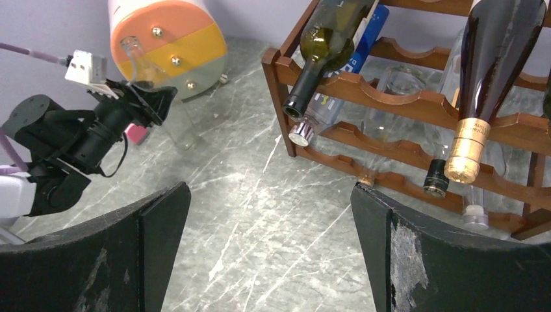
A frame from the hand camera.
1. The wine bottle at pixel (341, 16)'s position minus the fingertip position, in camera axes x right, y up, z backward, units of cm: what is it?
(8.3, 19.4, -20.7)
